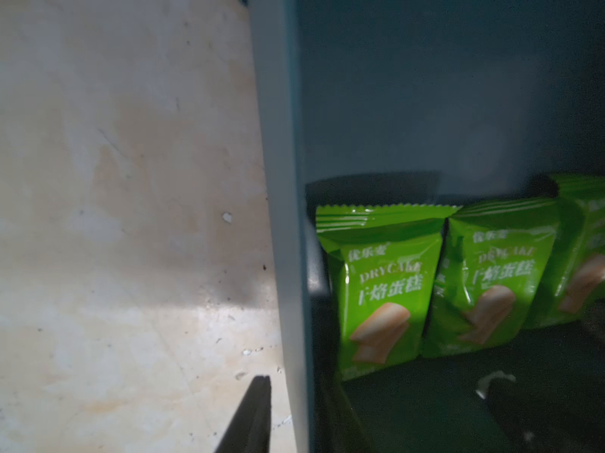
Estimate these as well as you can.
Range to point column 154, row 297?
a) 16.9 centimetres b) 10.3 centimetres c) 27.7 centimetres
b
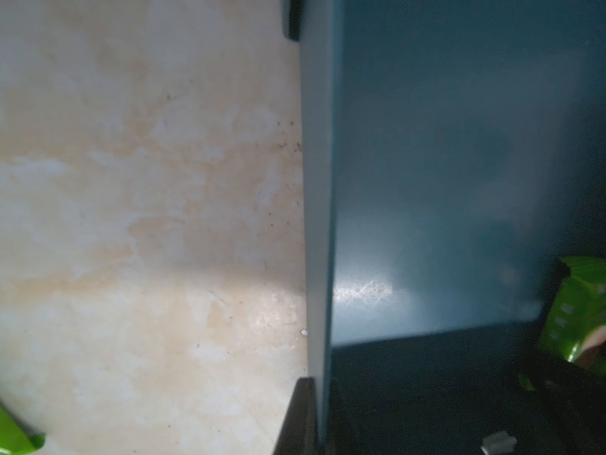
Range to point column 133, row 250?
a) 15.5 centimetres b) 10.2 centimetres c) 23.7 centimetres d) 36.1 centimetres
b
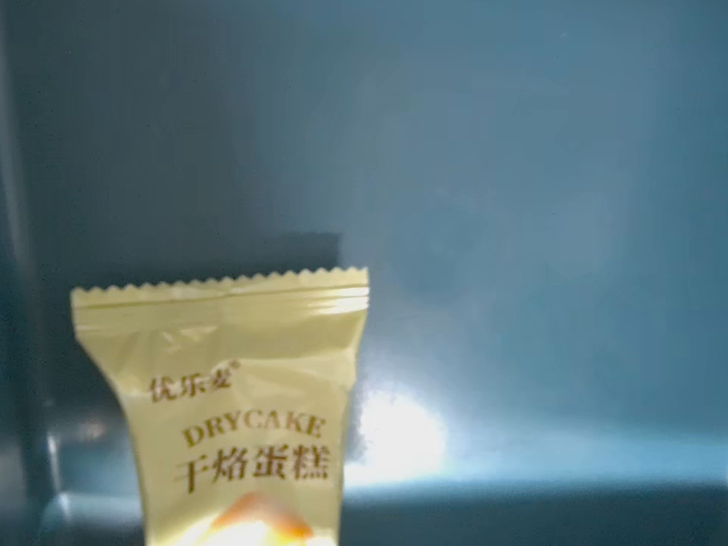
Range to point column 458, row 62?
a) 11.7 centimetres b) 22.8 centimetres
a
